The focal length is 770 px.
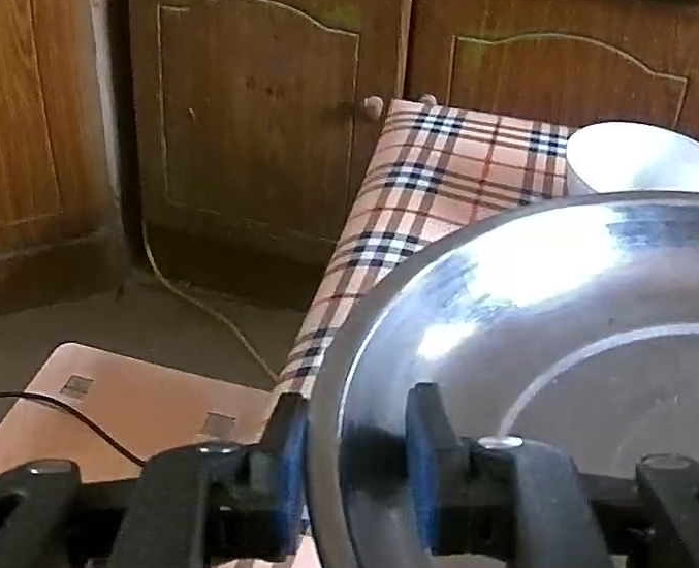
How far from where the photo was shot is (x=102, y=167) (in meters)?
1.043

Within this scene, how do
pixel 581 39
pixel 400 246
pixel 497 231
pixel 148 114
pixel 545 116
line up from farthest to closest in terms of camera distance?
1. pixel 148 114
2. pixel 545 116
3. pixel 581 39
4. pixel 400 246
5. pixel 497 231

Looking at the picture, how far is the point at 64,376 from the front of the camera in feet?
1.913

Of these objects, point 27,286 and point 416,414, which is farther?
point 27,286

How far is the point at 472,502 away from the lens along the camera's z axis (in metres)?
0.103

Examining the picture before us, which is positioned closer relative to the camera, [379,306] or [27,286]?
[379,306]

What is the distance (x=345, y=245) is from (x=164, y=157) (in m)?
0.598

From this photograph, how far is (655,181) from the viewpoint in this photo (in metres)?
0.528

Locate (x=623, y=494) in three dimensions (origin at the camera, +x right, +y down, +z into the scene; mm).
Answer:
(38, 30, 101)

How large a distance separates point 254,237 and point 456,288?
0.885 m

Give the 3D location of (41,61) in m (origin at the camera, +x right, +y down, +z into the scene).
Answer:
(-0.399, -0.282, 0.910)

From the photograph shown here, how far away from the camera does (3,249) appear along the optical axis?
1.039 m

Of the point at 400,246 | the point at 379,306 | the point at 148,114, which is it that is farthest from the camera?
the point at 148,114

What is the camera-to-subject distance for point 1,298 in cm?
107.6

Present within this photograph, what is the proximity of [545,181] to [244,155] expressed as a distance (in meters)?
0.507

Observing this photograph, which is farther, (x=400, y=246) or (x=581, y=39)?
(x=581, y=39)

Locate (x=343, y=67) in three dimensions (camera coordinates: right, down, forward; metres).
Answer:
(-0.008, -0.252, 0.876)

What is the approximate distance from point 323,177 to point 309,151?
39mm

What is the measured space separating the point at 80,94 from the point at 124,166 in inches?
6.03

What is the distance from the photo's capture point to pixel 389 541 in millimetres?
145

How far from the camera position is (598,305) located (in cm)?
20.5

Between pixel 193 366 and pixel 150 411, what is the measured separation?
19.43 inches

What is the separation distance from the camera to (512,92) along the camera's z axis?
2.753ft
